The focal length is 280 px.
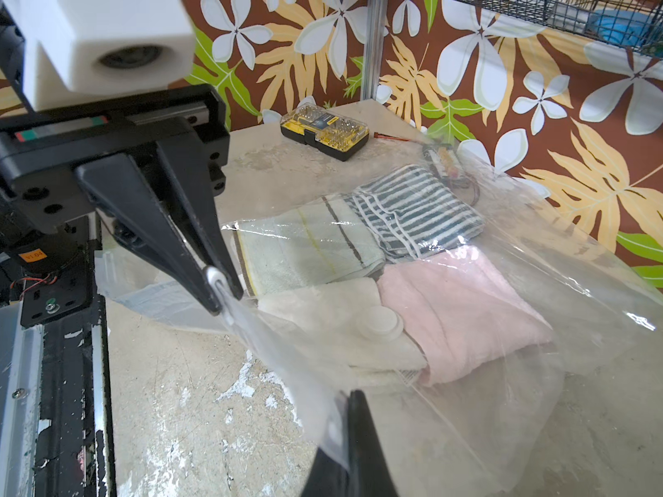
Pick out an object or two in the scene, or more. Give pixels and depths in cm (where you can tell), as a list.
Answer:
- round white valve disc [381,322]: 36.2 cm
- vacuum bag [554,266]: 44.4 cm
- pale green towel [303,249]: 45.5 cm
- pink towel [459,310]
- cream towel [330,314]
- small white slider clip [214,276]: 14.3 cm

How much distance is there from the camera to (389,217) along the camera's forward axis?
1.612ft

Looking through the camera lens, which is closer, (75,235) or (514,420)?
(514,420)

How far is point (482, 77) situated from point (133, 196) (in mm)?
665

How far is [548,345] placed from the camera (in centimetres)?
36.1

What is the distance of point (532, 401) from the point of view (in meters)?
0.319

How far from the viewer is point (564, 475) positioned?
10.84 inches

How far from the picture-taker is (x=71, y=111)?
0.127 meters

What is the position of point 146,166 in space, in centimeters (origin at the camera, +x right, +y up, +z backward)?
(-9.1, 3.8, -14.3)

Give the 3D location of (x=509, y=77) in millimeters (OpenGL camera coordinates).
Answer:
(342, 305, -514)

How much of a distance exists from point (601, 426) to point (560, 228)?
326mm

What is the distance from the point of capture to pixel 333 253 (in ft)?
1.472

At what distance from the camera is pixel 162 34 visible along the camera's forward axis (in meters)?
0.085

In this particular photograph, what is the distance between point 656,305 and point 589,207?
0.171 meters

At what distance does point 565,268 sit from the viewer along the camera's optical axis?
44.3cm

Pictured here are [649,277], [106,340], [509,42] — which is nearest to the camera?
[106,340]

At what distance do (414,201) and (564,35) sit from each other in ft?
1.087

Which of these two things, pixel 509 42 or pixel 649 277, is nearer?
pixel 649 277
